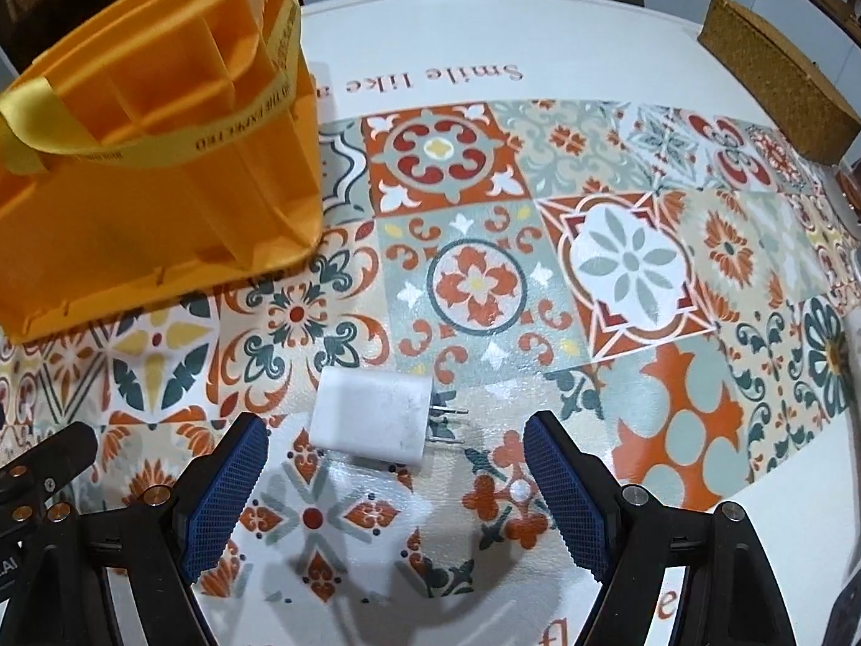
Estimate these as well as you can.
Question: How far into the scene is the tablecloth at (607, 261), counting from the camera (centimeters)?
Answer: ~18.7 cm.

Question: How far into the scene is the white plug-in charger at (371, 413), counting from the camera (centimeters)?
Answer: ~14.5 cm.

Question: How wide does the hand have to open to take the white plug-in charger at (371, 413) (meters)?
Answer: ~0.045 m.

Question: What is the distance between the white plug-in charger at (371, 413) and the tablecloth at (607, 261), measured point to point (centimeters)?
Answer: ~14.9 cm.

